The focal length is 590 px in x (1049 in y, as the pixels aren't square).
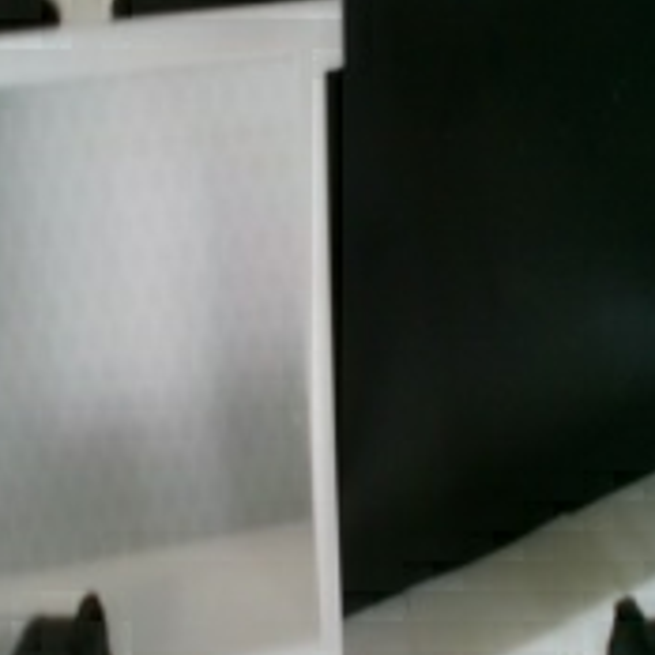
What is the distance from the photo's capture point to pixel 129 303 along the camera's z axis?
0.539ft

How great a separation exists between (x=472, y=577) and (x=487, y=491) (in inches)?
0.60

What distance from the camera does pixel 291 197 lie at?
0.541 ft

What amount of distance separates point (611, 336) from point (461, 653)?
7.0 cm

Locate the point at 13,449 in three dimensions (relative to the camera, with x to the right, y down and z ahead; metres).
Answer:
(-0.088, 0.019, 0.166)

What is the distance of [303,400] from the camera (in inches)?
6.78

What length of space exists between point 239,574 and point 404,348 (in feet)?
0.195

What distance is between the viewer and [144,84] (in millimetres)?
158

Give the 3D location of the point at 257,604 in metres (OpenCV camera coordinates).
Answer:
(-0.019, 0.041, 0.157)

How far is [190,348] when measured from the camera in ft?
0.549

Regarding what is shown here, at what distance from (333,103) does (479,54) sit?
0.041 meters

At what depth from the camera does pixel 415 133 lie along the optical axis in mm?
166

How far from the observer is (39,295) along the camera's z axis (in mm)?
162

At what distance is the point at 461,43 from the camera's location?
0.537 ft

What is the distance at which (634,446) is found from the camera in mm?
183

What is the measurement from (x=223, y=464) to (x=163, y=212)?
44mm

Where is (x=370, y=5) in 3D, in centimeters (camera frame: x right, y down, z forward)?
(1.2, -4.8, 16.0)

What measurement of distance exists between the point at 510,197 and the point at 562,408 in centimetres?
4.0
